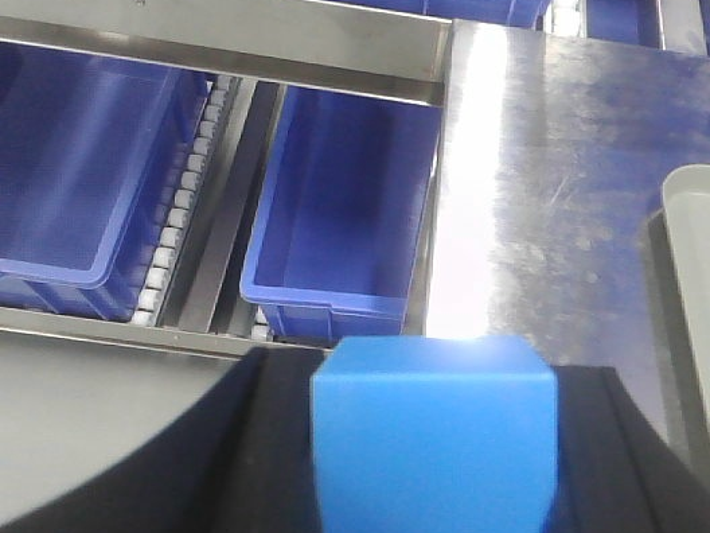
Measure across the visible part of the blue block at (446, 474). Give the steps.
Actual size ≈ 3.2 cm
Endpoints: (316, 476), (556, 474)
Size in pixels = sqrt((556 - 316)^2 + (476 - 474)^2) = 240 px
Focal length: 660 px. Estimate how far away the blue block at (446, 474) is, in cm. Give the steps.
Distance = focal length * actual size / size in pixels = 660 * 3.2 / 240 = 8.8 cm
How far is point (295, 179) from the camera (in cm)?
101.5
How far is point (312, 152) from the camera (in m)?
1.13
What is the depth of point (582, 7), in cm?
58.7
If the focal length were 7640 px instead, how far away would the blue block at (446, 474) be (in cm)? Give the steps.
Distance = focal length * actual size / size in pixels = 7640 * 3.2 / 240 = 101.9 cm
